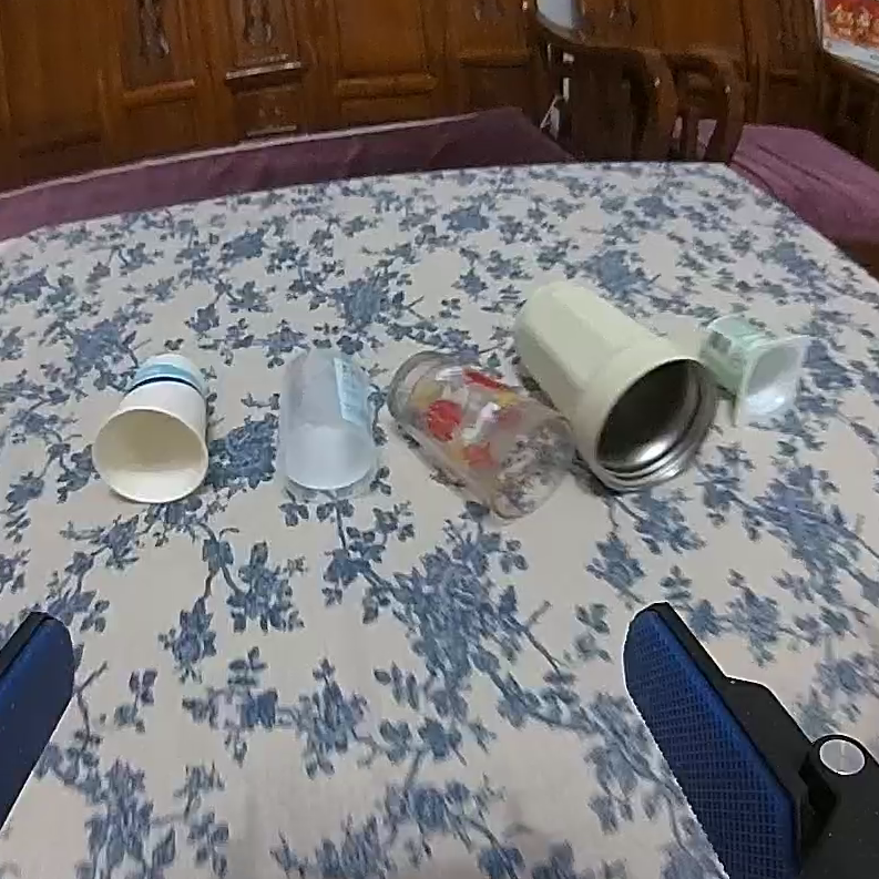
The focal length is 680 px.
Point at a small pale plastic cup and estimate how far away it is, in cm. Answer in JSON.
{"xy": [347, 416], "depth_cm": 45.1}
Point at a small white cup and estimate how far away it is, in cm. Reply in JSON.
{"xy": [150, 451], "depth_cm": 39.6}
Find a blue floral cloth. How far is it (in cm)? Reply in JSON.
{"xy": [353, 786], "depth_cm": 26.9}
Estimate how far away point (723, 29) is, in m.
1.243
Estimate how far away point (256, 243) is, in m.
0.674
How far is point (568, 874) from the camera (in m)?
0.227
